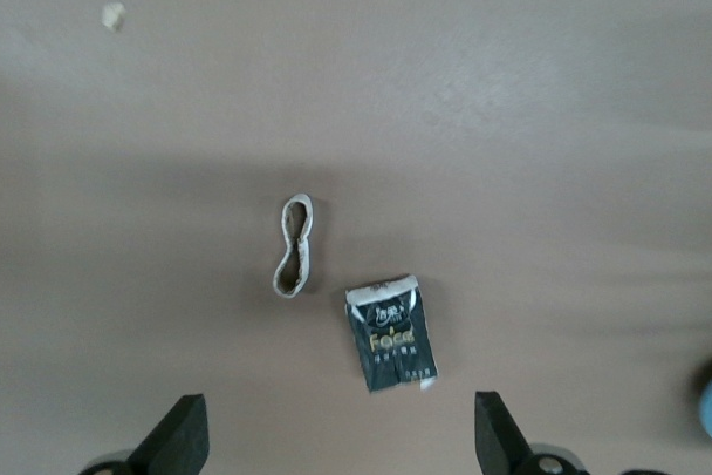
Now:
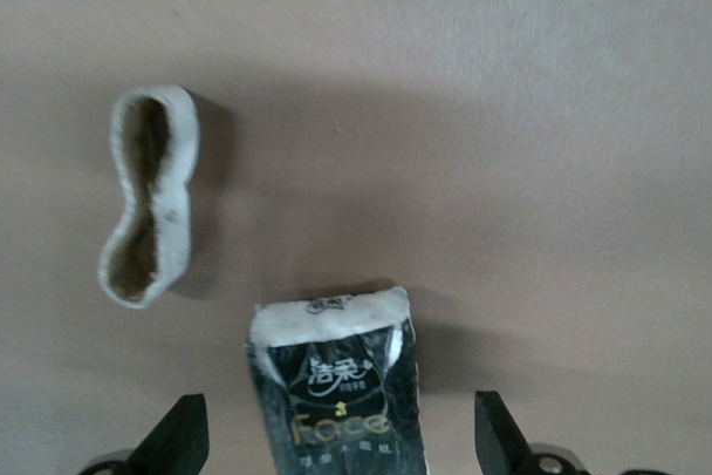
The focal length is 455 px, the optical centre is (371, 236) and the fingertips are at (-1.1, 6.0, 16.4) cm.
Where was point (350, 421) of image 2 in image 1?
[396, 336]
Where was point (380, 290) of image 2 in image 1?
[402, 278]
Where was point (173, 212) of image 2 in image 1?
[304, 250]
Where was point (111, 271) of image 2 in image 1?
[279, 280]
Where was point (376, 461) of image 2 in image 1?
[410, 358]
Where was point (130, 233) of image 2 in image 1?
[287, 262]
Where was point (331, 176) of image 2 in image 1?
[374, 226]
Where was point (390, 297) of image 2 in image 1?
[408, 279]
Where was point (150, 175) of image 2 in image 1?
[297, 234]
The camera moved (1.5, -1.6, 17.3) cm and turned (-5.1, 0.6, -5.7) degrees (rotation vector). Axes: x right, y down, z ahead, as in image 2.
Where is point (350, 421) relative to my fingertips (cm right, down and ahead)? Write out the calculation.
In image 1: (396, 336)
Lens distortion: small
Corrected for the turn = (396, 336) rotated by (5.1, -0.6, 5.7) degrees = (383, 296)
Shift in y = 296 - 421 = -125 px
Pixels from centre = 296 - 236 = 60 px
Depth = (focal length * move down - pixels from centre * move ahead) / shift = (455 * (-1.6) - 60 * 17.3) / (-125) = (-728 - 1038) / (-125) = -1766 / (-125) = 14.1 cm
Right of the camera = (x - centre x) * depth / focal length = (350 - 371) * 14.1 / 455 = -0.7 cm
Down from the camera = (y - centre y) * depth / focal length = (421 - 236) * 14.1 / 455 = 5.7 cm
Offset = (right, down, depth) - fingertips = (-0.7, 5.7, 14.1) - (-1.1, 6.0, 16.4) = (0.4, -0.3, -2.3) cm
Is that point where the fingertips would close? yes
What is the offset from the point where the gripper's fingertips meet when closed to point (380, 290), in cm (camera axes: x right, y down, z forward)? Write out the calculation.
In image 1: (402, 278)
Lens distortion: small
Corrected for the turn = (402, 278) rotated by (5.1, -0.6, 5.7) degrees = (395, 240)
Shift in y = 240 - 290 = -50 px
Pixels from centre = 240 - 236 = 4 px
Depth = (focal length * move down - pixels from centre * move ahead) / shift = (455 * (-1.6) - 4 * 17.3) / (-50) = (-728 - 69.2) / (-50) = -797.2 / (-50) = 15.9 cm
Right of the camera = (x - centre x) * depth / focal length = (380 - 371) * 15.9 / 455 = 0.3 cm
Down from the camera = (y - centre y) * depth / focal length = (290 - 236) * 15.9 / 455 = 1.9 cm
Offset = (right, down, depth) - fingertips = (0.3, 1.9, 15.9) - (-1.1, 6.0, 16.4) = (1.4, -4.1, -0.5) cm
Is that point where the fingertips would close? no
